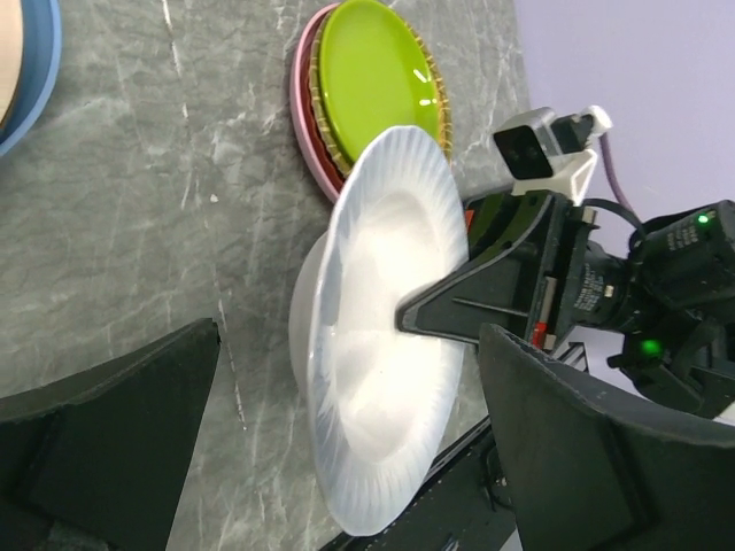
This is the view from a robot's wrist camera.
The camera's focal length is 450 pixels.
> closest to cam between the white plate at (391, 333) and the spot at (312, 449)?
the spot at (312, 449)
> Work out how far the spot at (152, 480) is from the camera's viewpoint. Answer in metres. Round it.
approximately 0.10 metres
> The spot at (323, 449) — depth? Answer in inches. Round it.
approximately 6 inches
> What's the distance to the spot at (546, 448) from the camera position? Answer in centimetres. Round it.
approximately 9 centimetres
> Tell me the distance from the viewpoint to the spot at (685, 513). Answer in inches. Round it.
approximately 2 inches
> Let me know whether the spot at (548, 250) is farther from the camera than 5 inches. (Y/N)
Y
